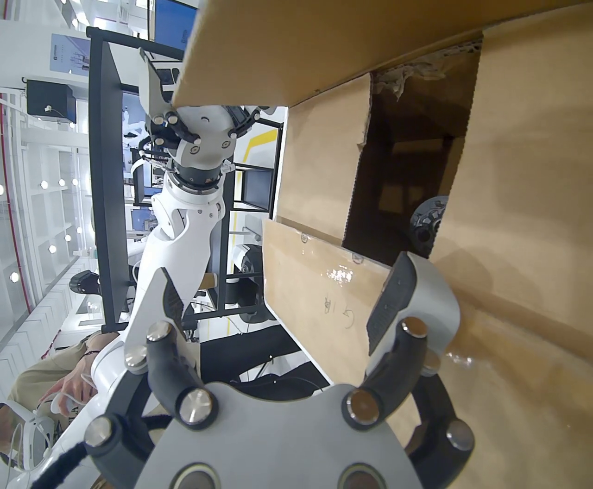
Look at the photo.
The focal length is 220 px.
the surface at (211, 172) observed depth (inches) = 10.9
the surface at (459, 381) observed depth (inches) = 4.0
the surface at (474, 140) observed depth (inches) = 4.2
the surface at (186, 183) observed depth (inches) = 11.0
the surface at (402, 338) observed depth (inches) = 2.8
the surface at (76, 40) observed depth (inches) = 85.5
